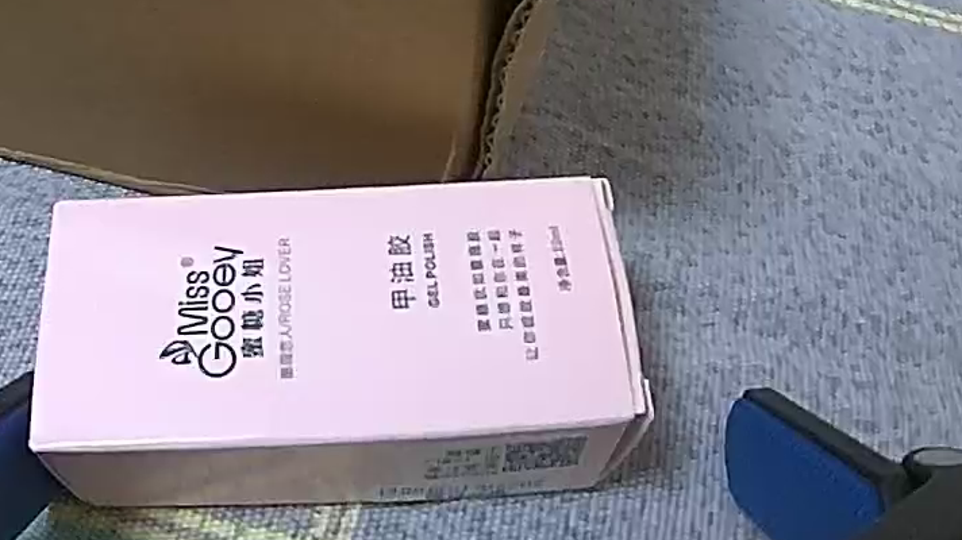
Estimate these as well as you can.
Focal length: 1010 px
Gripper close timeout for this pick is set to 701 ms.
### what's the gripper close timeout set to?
The gripper close timeout is 701 ms.

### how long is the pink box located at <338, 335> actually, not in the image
3.1 in

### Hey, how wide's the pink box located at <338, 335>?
1.7 in

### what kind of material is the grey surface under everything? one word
Fabric

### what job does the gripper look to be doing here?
Picking up a small carton

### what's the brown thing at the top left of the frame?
A cardboard box

